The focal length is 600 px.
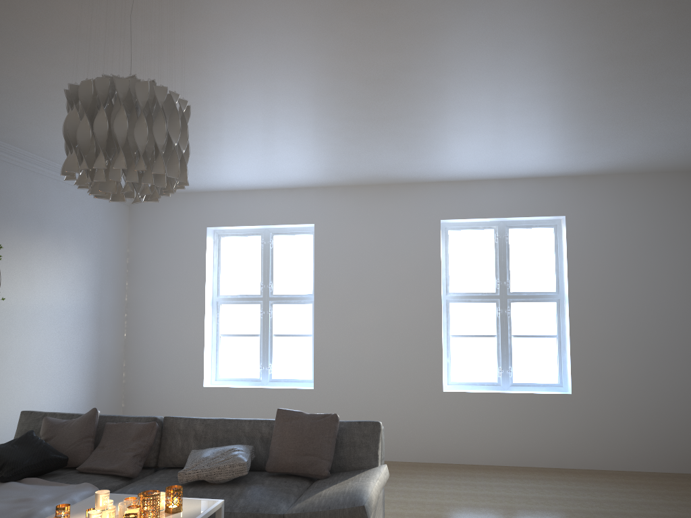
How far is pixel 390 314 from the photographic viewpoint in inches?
238

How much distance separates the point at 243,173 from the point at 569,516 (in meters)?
3.98

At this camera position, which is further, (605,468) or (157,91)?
(605,468)

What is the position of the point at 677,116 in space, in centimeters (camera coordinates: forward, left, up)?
(414, -230, 105)

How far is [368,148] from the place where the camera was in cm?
491

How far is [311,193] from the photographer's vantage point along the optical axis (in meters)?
6.32

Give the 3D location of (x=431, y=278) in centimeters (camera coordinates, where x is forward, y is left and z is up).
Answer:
(601, -86, -10)

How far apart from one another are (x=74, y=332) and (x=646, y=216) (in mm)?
5556

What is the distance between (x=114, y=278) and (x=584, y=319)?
15.8 ft

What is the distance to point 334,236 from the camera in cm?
624

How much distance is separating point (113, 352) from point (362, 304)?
2.70 m

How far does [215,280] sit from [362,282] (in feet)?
5.55

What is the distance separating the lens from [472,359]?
20.1 feet

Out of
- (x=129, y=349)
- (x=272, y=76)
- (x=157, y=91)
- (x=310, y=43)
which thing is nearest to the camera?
(x=157, y=91)

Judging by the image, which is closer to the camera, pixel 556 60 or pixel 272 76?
pixel 556 60

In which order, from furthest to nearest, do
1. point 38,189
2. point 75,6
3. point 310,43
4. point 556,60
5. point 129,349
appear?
point 129,349, point 38,189, point 556,60, point 310,43, point 75,6

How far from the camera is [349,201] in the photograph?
6238mm

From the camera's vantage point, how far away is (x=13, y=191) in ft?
16.3

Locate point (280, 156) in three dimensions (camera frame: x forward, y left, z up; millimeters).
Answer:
(5127, 558, 963)

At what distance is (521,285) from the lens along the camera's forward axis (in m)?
6.09

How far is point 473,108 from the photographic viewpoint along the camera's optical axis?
399 cm

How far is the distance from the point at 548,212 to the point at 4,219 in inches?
191

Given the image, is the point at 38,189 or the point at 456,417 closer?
the point at 38,189
